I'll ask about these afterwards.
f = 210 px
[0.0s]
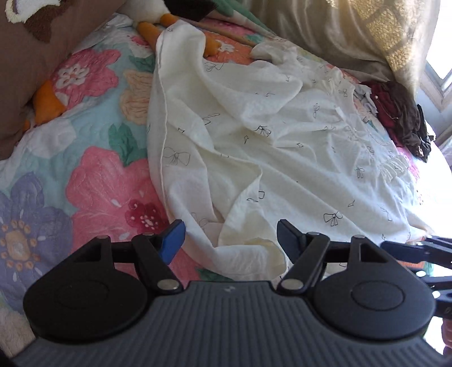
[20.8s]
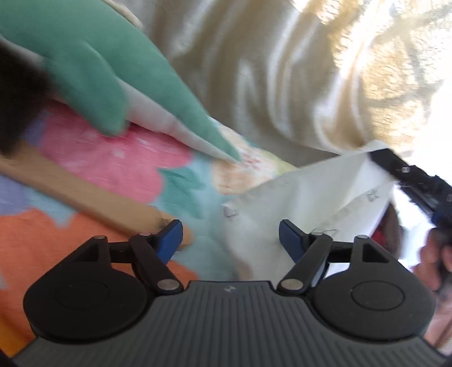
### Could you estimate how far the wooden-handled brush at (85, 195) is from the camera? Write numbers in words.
five inches

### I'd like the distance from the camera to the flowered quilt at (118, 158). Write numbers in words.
seven inches

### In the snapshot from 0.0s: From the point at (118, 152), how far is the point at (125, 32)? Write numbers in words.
twelve inches

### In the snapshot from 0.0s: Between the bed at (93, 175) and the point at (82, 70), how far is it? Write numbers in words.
eight inches

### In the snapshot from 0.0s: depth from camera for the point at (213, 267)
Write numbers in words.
six inches

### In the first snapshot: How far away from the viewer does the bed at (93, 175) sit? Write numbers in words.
six inches

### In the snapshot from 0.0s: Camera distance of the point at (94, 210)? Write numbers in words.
six inches

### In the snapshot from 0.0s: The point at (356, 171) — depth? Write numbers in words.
thirteen inches

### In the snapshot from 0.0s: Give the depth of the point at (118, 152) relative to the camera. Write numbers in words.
seven inches

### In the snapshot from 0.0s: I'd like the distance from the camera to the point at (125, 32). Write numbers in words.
twelve inches

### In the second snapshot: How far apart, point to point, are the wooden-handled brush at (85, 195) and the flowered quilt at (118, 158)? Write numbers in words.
two inches

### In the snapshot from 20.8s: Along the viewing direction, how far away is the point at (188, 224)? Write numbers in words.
eight inches

